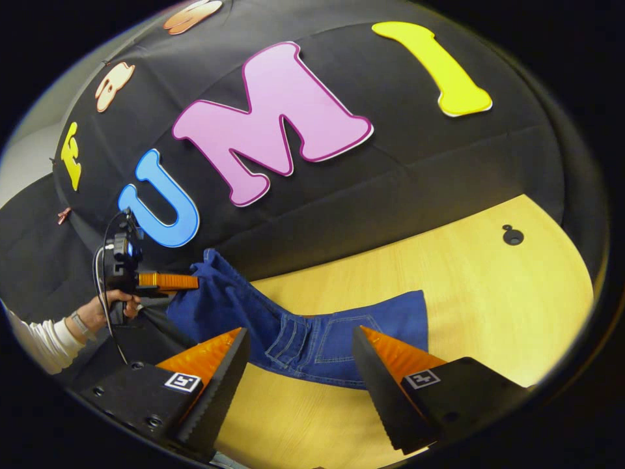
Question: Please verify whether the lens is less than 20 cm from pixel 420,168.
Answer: no

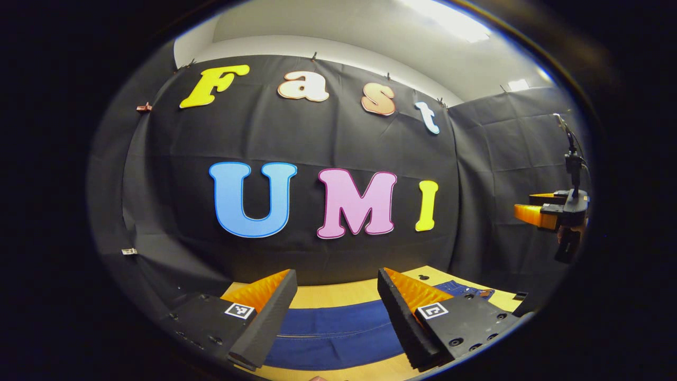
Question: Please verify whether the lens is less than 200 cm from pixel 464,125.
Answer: yes

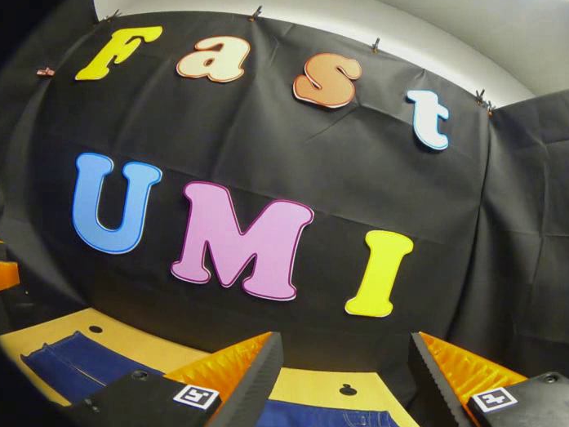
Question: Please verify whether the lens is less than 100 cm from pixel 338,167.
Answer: yes

